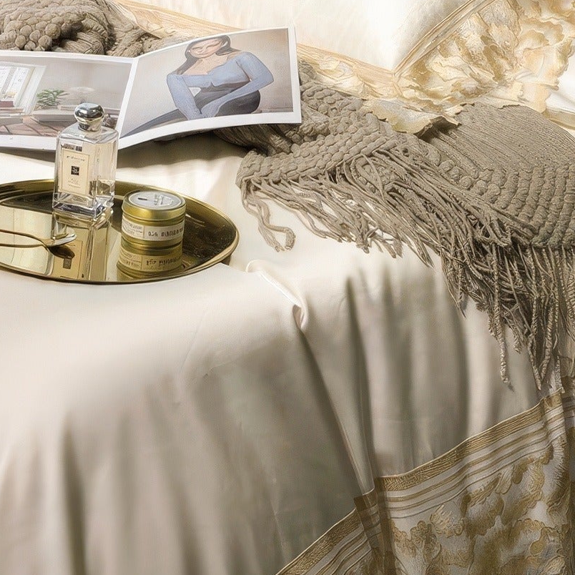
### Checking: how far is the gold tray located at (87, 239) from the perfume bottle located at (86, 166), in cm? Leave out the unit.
8

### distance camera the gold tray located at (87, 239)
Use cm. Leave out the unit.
160

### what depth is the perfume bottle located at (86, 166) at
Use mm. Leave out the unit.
1623

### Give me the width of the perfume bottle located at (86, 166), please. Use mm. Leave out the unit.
62

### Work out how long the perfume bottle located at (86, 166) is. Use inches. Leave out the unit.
5

